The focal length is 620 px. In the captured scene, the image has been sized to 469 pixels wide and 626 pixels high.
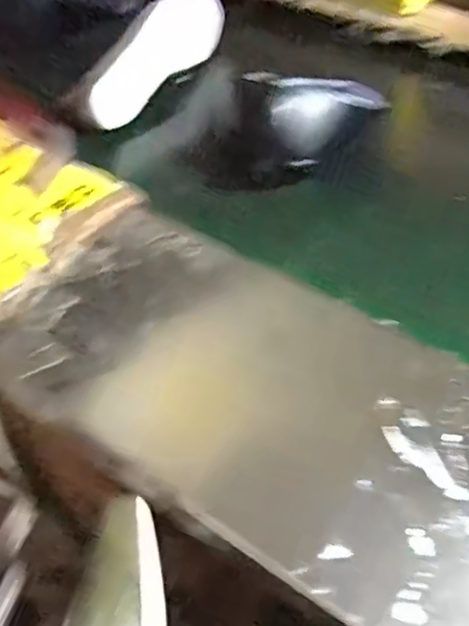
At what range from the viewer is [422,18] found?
83.1 cm

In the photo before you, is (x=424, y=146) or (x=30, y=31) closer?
(x=424, y=146)

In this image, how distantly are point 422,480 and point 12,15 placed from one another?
964 mm

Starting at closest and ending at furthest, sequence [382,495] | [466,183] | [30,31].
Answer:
[382,495] < [466,183] < [30,31]

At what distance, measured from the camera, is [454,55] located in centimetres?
81.0

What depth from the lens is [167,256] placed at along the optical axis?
0.585 m

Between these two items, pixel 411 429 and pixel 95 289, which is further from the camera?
pixel 95 289

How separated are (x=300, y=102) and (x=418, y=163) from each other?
0.230m

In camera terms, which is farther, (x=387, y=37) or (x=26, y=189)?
(x=387, y=37)

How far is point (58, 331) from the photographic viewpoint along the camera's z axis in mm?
550

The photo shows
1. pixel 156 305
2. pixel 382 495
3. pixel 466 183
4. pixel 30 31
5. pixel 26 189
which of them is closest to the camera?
pixel 382 495

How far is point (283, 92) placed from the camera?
2.088ft

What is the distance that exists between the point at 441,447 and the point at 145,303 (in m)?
0.280

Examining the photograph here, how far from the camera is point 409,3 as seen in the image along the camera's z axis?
0.838 metres

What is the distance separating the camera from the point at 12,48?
1.049 meters

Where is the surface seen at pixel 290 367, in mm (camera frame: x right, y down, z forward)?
(74, 73, 794)

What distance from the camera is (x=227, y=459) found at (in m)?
0.789

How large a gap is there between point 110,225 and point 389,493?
380mm

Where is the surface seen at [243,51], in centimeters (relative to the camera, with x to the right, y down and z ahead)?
(1.6, -35.6, 90.5)

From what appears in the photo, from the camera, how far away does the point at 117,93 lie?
2.610 ft

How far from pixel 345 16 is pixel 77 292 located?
54.8cm

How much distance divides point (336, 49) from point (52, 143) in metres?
0.395

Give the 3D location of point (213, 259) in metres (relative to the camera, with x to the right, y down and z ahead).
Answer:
(-0.018, -0.047, 0.592)
